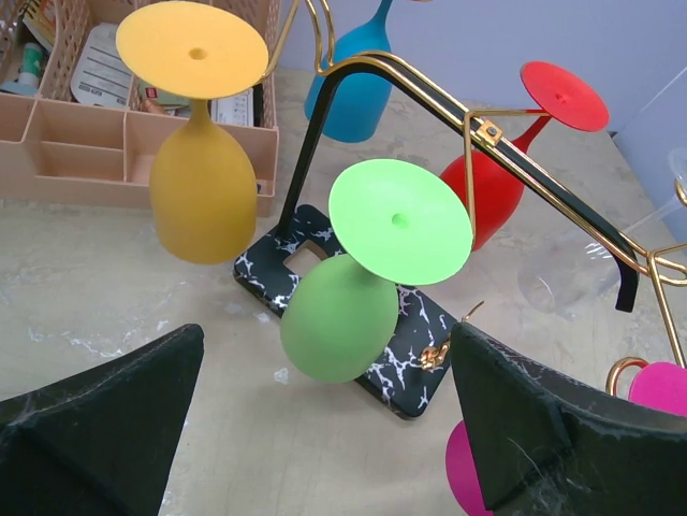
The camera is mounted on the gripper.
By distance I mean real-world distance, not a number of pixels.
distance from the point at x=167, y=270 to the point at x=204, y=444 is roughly 0.19 metres
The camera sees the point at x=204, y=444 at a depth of 0.38 metres.
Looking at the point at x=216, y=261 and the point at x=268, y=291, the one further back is the point at x=268, y=291.
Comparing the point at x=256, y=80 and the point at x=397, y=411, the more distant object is the point at x=397, y=411.
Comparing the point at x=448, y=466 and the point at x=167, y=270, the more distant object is the point at x=167, y=270.
